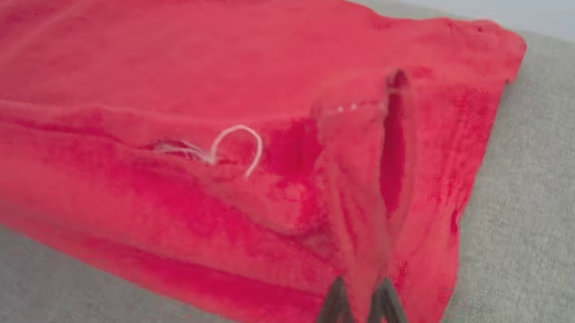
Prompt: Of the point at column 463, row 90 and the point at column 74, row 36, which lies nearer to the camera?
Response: That's the point at column 463, row 90.

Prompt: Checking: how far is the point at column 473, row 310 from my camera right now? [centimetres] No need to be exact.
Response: Its depth is about 15 cm.

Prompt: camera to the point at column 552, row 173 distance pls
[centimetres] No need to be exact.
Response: 20 cm from the camera.

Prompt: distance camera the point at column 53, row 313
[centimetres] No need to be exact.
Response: It's roughly 18 cm from the lens.

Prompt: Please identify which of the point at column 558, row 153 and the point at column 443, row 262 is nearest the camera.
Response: It's the point at column 443, row 262.

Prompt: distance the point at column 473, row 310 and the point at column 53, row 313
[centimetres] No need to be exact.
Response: My estimate is 17 cm.

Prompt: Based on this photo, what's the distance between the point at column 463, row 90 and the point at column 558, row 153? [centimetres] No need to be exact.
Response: About 6 cm.

